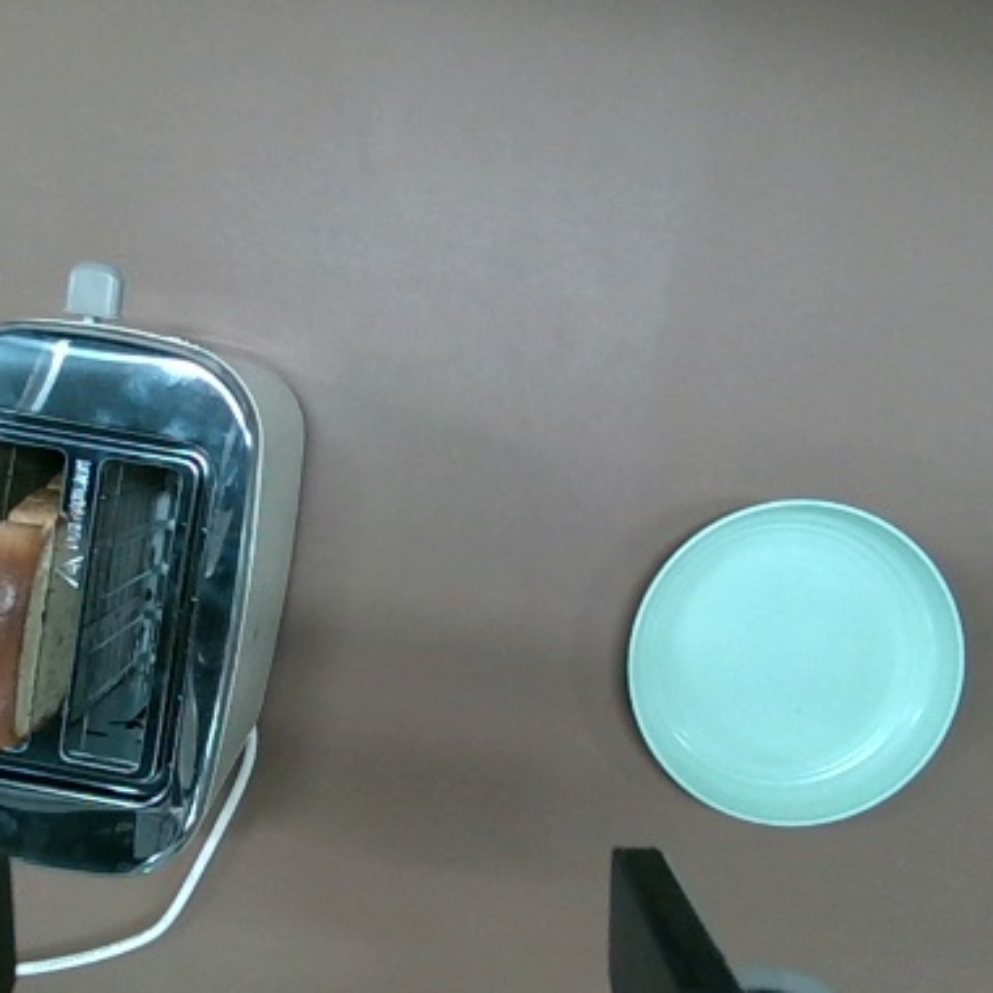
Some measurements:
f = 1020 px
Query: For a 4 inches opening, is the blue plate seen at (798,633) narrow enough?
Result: no
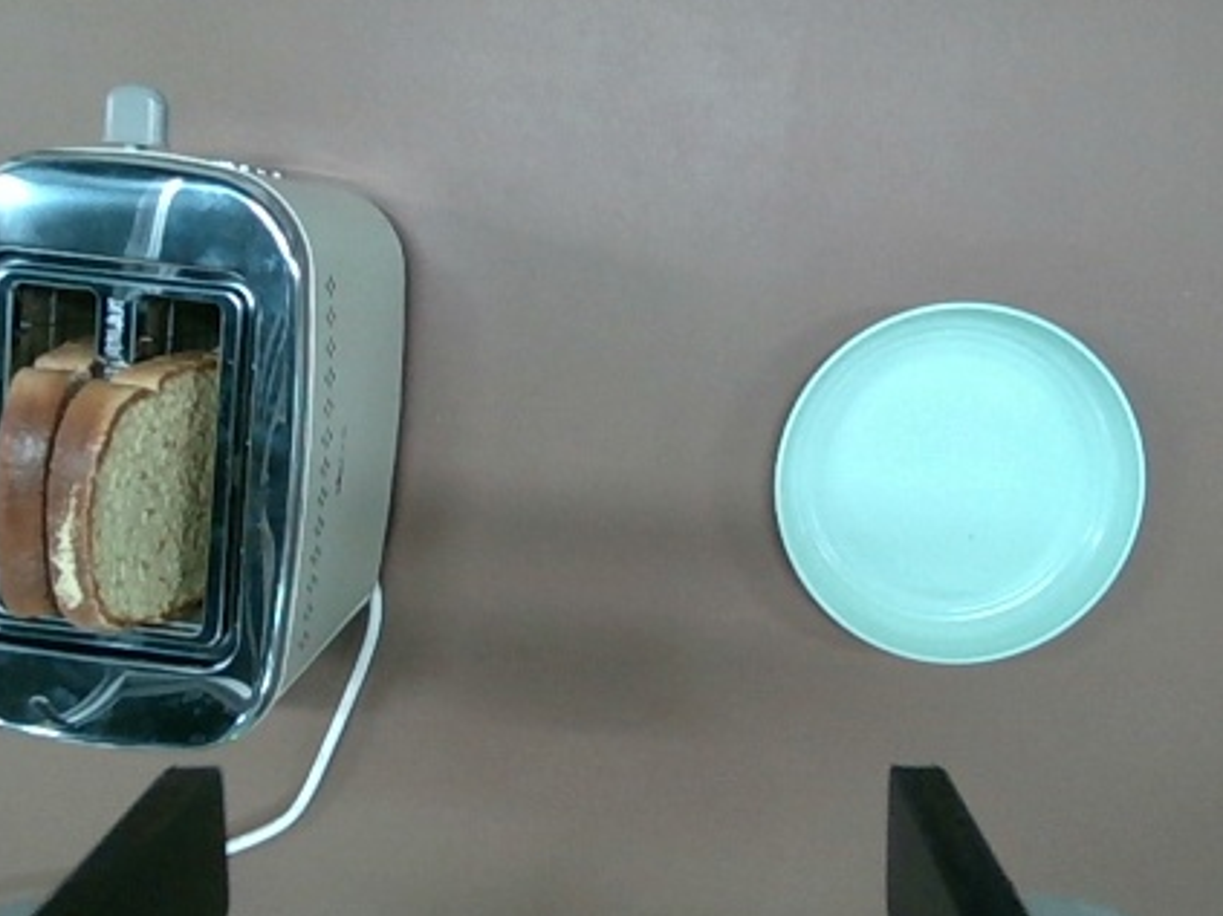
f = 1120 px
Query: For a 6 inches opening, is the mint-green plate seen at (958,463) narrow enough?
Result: no
